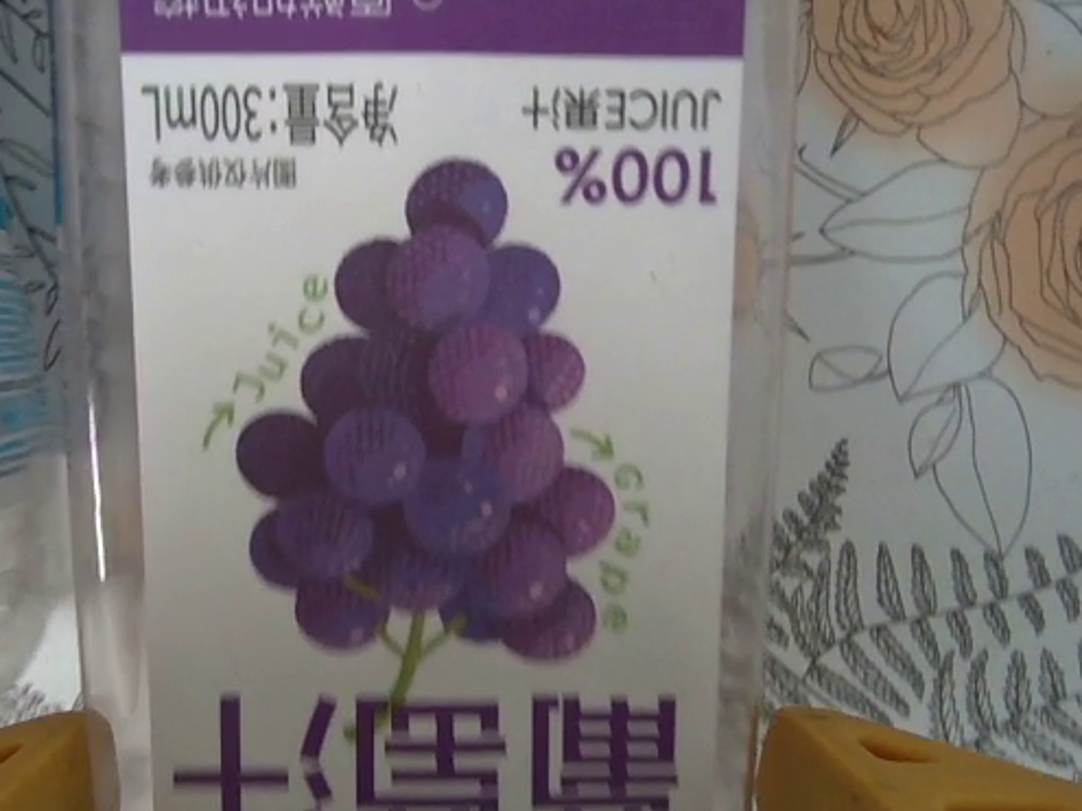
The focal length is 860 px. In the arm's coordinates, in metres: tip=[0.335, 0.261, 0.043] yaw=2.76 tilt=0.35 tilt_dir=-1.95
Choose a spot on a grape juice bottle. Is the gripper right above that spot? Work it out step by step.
Grape juice bottle: pixel (427, 195)
Where the gripper would land: (438, 753)
Error right in the picture ≈ -0.001 m
Error up in the picture ≈ 0.057 m
Picture right, in the arm's axes = (cos(yaw), sin(yaw)) = (cos(2.76), sin(2.76)) = (-0.928, 0.372)
Picture up, in the arm's axes = (-sin(yaw), cos(yaw)) = (-0.372, -0.928)
Move = error right × picture right + error up × picture up = -0.001 × (-0.928, 0.372) + 0.057 × (-0.372, -0.928) = (-0.020, -0.053) m
Target = tip + move = (0.335, 0.261) + (-0.020, -0.053) = (0.315, 0.208) m
Length of the move = √((-0.020)² + (-0.053)²) = 0.057 m
Lined up (within 0.02 m)? 0.057 ≥ 0.02, so no
